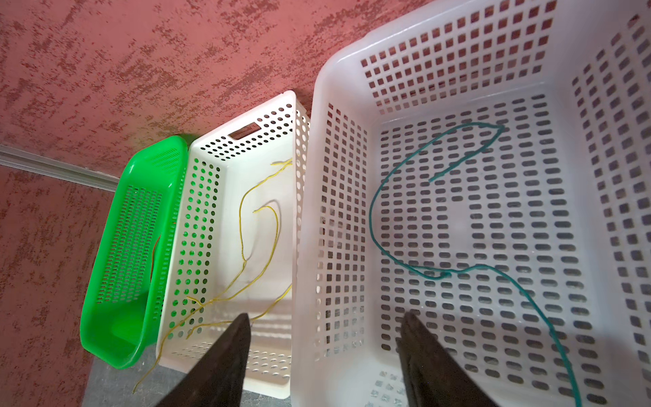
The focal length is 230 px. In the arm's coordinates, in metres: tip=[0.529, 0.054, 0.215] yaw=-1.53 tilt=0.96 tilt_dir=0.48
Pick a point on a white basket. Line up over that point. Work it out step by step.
White basket: at (541, 66)
Spot straight below the gripper: (413, 308)
Gap right in the image ≈ 0.153 m
Gap up in the image ≈ 0.207 m
Image right, in the arm's axes = (cos(yaw), sin(yaw)) = (cos(-1.53), sin(-1.53)) = (0.041, -0.999)
Image up, in the arm's axes = (-sin(yaw), cos(yaw)) = (0.999, 0.041)
Move = gap right × image right + gap up × image up = 0.153 × (0.041, -0.999) + 0.207 × (0.999, 0.041) = (0.213, -0.144) m
Target = tip + move = (0.529, 0.054) + (0.213, -0.144) = (0.742, -0.090) m
Length of the move = √(0.213² + (-0.144)²) = 0.257 m
Already lined up (within 0.02 m)? 0.257 ≥ 0.02, so no
